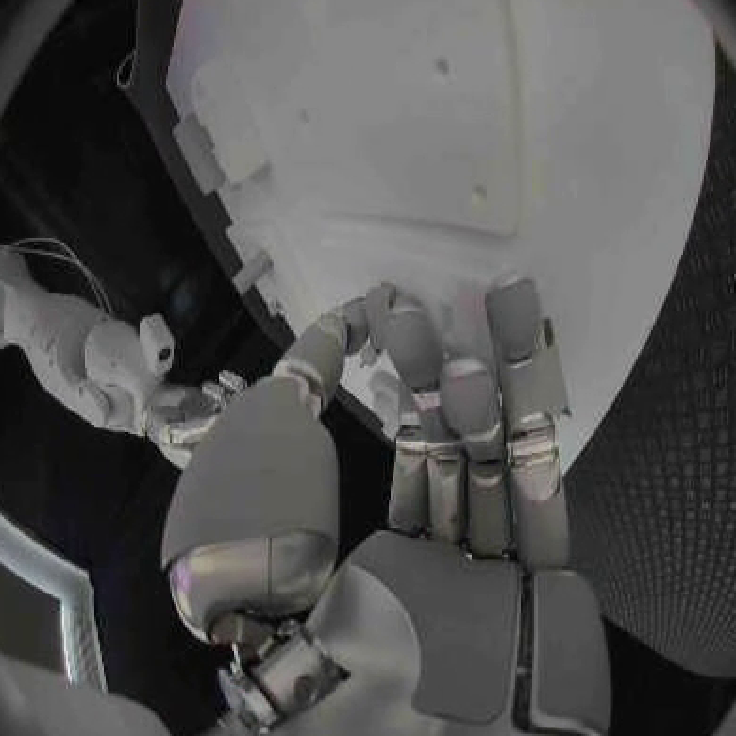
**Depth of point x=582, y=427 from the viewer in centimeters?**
approx. 9 cm

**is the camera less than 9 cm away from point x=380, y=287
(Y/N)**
N

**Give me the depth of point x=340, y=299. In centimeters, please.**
approx. 19 cm

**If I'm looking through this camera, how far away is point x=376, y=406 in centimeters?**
approx. 24 cm

